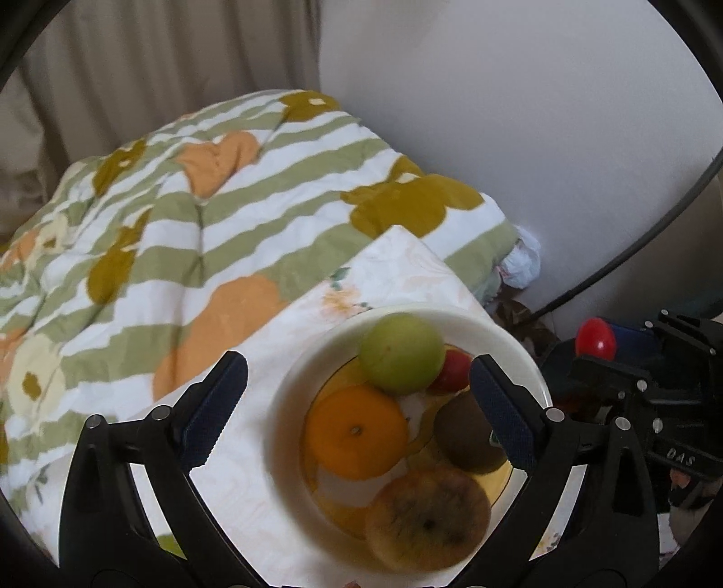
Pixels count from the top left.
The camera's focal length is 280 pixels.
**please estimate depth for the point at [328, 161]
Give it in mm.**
582 millimeters

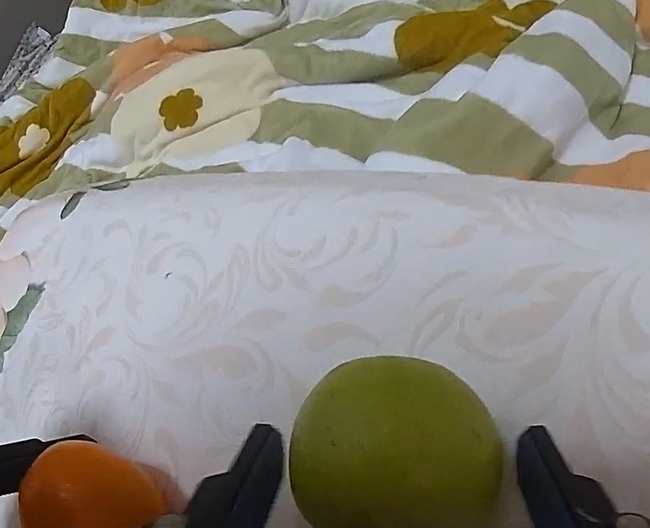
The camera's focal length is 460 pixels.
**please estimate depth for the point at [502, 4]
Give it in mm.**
505 millimeters

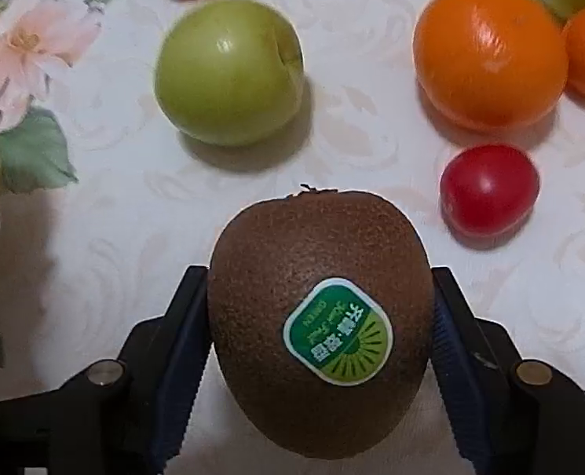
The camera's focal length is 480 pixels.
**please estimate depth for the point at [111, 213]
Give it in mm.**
182 millimeters

